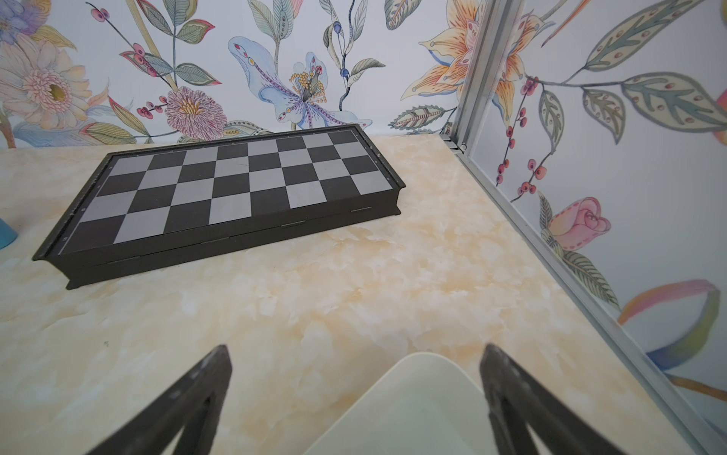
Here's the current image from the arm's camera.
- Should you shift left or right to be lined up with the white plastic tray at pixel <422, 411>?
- Right.
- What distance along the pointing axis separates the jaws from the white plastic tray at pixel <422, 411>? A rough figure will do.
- 3 cm.
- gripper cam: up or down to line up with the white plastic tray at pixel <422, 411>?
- Down.
